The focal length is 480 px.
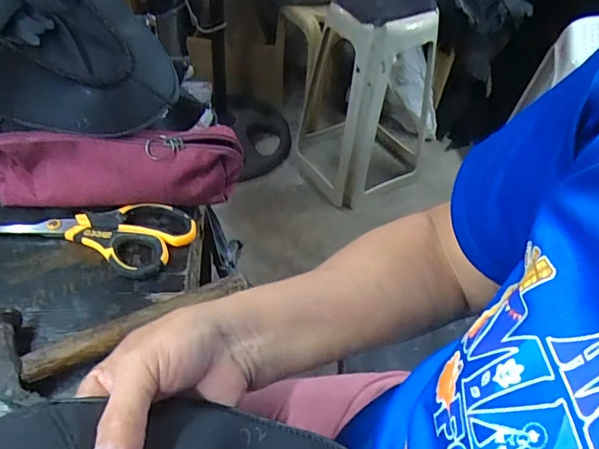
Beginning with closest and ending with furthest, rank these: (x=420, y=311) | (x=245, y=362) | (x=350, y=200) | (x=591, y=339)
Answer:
(x=591, y=339) → (x=245, y=362) → (x=420, y=311) → (x=350, y=200)

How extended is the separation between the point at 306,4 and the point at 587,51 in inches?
31.81

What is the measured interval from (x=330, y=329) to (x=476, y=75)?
59.96 inches

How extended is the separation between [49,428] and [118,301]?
17.2 centimetres

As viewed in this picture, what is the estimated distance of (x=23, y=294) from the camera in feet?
1.26

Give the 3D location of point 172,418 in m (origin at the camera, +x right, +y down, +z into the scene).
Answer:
(-0.067, 0.102, 0.248)

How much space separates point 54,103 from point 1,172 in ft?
0.32

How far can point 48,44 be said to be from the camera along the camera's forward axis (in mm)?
392

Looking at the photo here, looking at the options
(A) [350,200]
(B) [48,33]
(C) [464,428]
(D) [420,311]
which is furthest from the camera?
(A) [350,200]

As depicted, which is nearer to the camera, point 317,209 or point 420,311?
point 420,311

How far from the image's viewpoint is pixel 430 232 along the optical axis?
0.36 metres

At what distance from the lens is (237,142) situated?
46.3cm

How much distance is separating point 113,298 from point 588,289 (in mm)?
330

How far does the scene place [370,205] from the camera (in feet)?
5.00

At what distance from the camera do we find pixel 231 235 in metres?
1.46

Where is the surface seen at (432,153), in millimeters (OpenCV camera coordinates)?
(447, -240, 1639)

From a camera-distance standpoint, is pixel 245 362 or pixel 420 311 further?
pixel 420 311

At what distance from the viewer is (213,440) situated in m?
0.25

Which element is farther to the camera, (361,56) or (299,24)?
(299,24)

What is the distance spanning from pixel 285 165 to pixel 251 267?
1.269ft

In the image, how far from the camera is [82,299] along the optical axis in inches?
15.05

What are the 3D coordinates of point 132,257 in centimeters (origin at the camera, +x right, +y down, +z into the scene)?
(-14.8, 2.9, 42.2)

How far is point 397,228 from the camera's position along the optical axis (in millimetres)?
376
